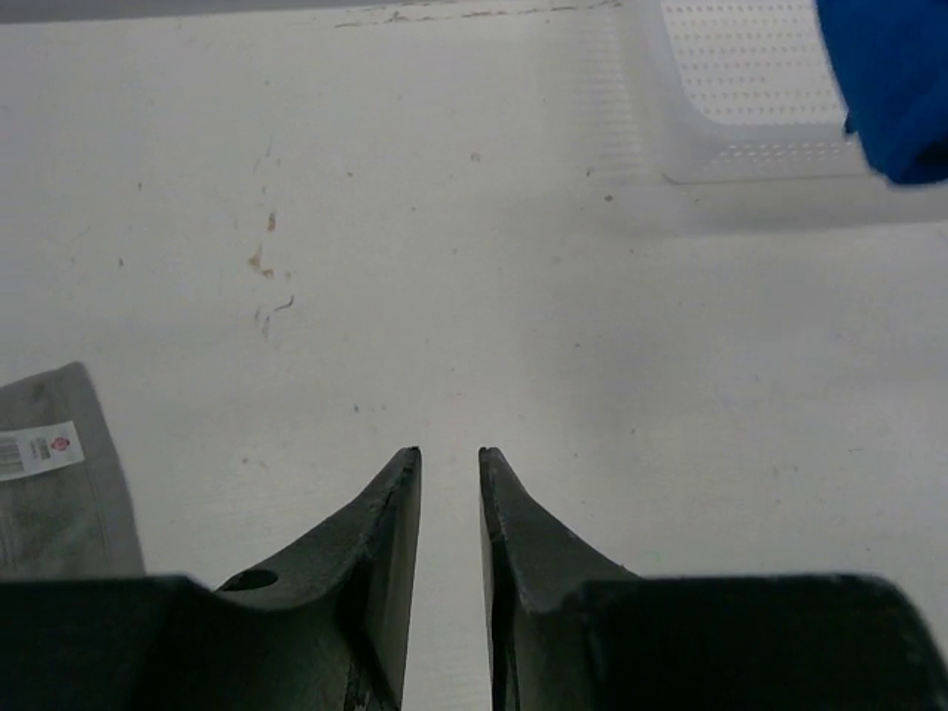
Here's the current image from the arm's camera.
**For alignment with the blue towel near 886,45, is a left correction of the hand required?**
no

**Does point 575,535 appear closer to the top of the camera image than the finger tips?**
No.

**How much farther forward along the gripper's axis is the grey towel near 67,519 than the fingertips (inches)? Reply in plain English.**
Approx. 3.1 inches.

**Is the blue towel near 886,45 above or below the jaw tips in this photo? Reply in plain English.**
In the photo, the blue towel near 886,45 is above the jaw tips.

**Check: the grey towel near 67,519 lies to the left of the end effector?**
yes

